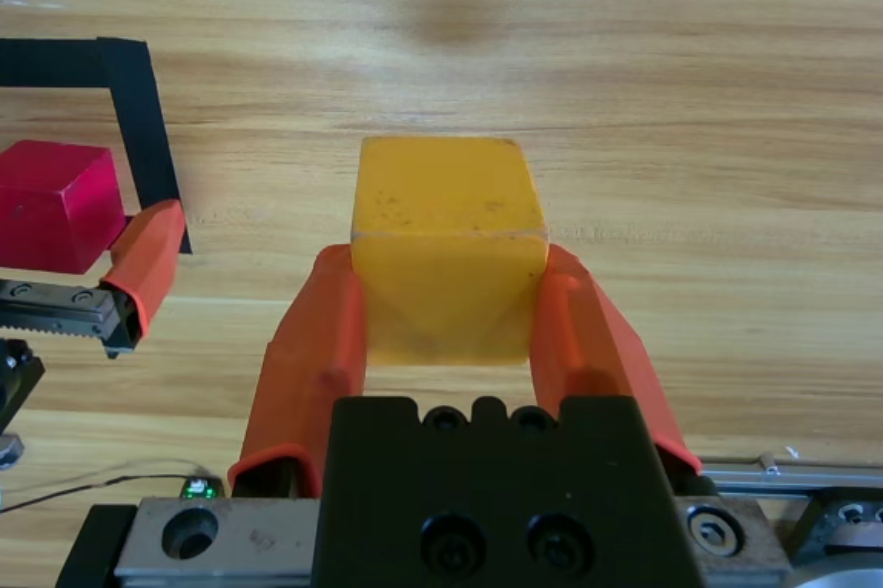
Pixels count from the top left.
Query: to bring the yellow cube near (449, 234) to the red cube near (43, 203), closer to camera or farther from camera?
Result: farther
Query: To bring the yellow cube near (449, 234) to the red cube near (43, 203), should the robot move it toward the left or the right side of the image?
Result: left
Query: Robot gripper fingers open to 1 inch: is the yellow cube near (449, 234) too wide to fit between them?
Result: yes
